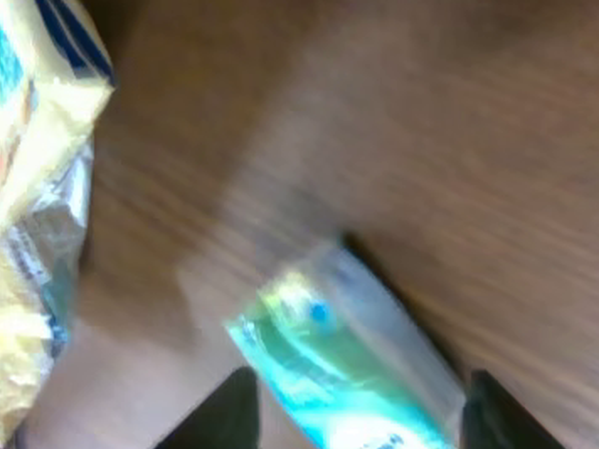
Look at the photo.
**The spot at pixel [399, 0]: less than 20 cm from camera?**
yes

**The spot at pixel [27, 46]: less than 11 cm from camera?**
no

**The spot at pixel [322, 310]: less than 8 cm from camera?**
no

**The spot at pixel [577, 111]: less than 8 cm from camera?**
no

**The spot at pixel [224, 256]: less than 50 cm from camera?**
yes

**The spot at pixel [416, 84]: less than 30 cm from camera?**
yes

